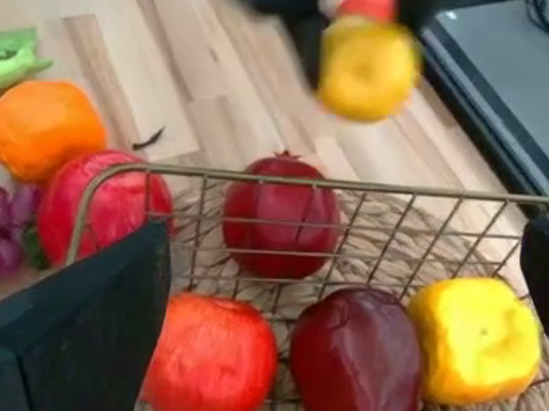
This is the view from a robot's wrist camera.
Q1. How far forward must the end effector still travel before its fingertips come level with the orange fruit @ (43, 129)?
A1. 8.8in

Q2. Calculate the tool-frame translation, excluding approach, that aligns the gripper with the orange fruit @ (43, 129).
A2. left by 7.0in, down by 2.0in

